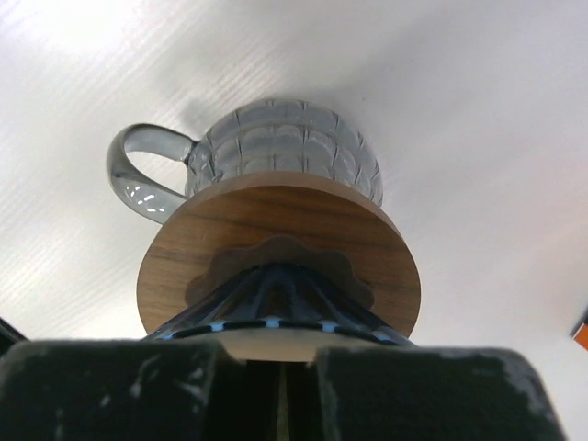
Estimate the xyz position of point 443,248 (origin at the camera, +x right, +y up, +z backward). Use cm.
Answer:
(9.8, -1.6, -23.6)

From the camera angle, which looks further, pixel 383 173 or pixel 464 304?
pixel 464 304

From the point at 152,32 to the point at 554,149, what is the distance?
0.236 metres

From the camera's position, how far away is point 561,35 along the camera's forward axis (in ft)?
0.610

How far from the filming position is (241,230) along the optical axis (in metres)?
0.109

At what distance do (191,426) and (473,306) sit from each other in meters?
0.266

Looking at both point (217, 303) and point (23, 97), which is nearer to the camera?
point (217, 303)

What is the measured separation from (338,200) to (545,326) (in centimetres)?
24.5

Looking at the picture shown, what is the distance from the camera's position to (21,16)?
7.32 inches

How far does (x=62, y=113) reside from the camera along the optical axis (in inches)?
8.09

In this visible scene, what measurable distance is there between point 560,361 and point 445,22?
10.25 inches

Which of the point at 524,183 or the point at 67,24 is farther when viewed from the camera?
the point at 524,183

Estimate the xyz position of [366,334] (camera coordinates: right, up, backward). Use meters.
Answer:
(0.016, -0.025, -0.079)

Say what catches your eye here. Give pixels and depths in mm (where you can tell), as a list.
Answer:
- blue dripper (276, 294): 92 mm
- grey handled cup (285, 147): 149 mm
- pale tan coffee filter (276, 343): 75 mm
- flat brown ring (276, 239)

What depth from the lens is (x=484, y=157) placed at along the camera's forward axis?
21.2 cm

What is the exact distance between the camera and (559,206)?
22.3 cm

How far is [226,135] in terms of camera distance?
16.9 cm

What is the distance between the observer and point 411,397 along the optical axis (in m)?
0.030
